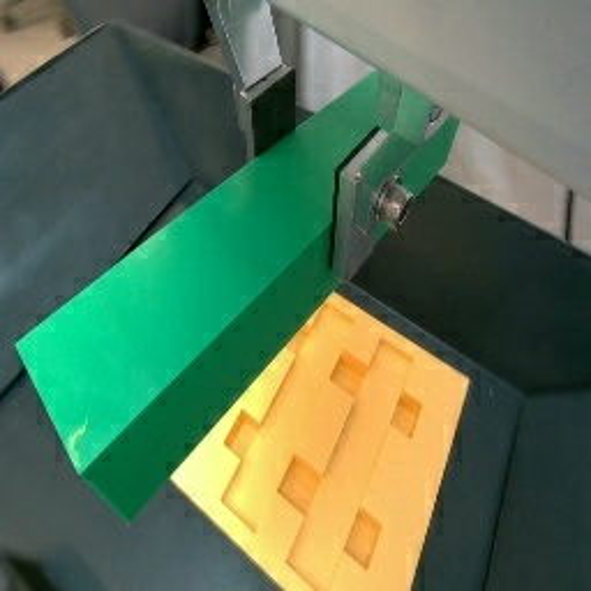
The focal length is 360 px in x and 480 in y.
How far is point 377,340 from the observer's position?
40.9cm

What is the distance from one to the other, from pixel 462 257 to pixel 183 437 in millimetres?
370

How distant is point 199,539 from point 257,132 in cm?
34.3

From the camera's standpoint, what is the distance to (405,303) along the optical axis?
18.59 inches

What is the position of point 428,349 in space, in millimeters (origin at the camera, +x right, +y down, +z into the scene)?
(180, 53, 465)

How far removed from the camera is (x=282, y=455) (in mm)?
362

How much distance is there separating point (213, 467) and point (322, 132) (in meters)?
0.282

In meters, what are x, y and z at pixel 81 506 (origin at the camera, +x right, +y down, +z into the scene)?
(-0.222, 0.170, 0.382)

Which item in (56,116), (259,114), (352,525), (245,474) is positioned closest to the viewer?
(259,114)

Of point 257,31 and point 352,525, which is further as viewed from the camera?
point 352,525

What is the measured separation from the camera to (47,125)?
47.1cm

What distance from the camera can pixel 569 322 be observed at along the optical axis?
0.360 metres

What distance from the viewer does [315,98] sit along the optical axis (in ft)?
1.858

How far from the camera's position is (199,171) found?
1.891 ft

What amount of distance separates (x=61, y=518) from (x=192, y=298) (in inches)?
15.32

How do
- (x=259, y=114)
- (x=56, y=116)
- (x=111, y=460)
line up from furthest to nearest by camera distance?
(x=56, y=116), (x=259, y=114), (x=111, y=460)

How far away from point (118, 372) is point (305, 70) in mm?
503

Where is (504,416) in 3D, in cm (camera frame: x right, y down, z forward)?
(25.6, 10.9, 42.5)

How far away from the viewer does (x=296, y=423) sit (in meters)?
0.377

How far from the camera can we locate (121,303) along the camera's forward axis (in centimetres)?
10.2

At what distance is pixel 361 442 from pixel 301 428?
0.204 ft

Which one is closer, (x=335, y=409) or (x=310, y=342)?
(x=335, y=409)
